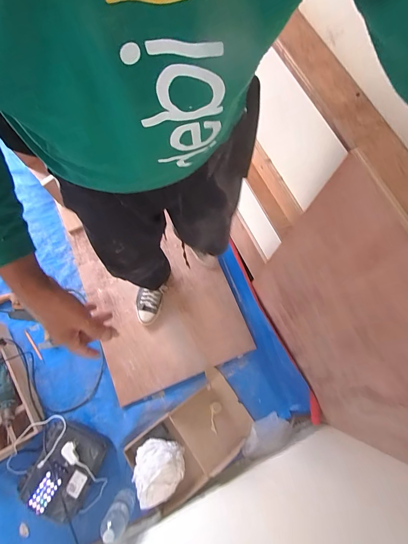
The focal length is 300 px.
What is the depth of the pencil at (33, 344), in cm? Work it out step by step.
Opposite edges: (24, 330), (42, 360)
Actual span across the view ~ 14.6 cm
Apparent span = sqrt((42 - 24)**2 + (360 - 330)**2) = 35 px
Depth = focal length * actual span / apparent span = 300 * 14.6 / 35 = 125.1 cm
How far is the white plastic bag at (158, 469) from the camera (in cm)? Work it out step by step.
Opposite edges: (151, 438), (151, 509)
Actual span across the view ~ 25.2 cm
Apparent span = 509 - 438 = 71 px
Depth = focal length * actual span / apparent span = 300 * 25.2 / 71 = 106.5 cm
